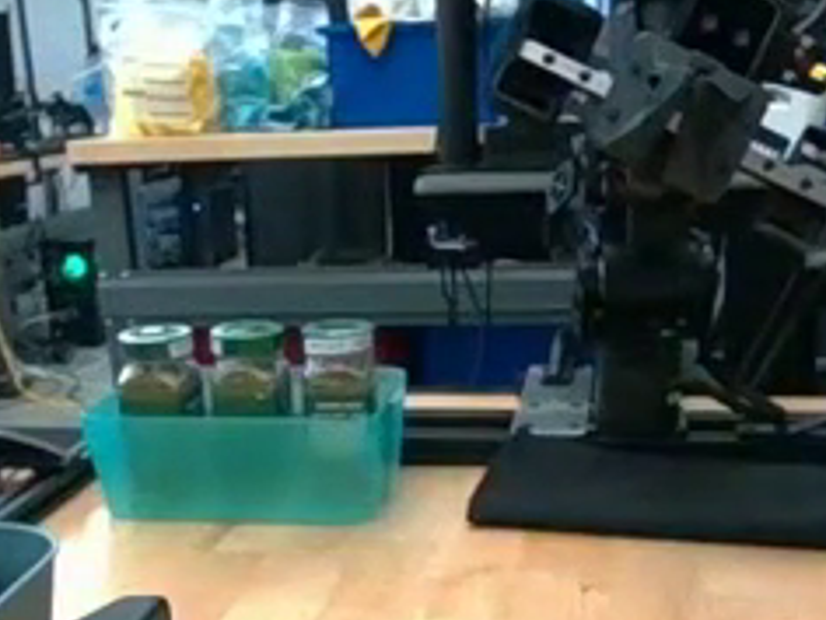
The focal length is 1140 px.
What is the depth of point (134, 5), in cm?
239.2
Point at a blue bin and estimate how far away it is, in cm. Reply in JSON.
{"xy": [295, 471], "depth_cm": 67.1}
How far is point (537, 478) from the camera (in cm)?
70.8
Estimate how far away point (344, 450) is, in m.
0.66
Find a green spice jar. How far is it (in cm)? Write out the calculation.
Location: (155, 383)
Opposite edges: (159, 327), (159, 415)
Span in pixels = 415 - 327 = 88 px
Physical span: about 5.3 cm
Depth = focal length * physical span / span in pixels = 1140 * 5.3 / 88 = 68.7 cm
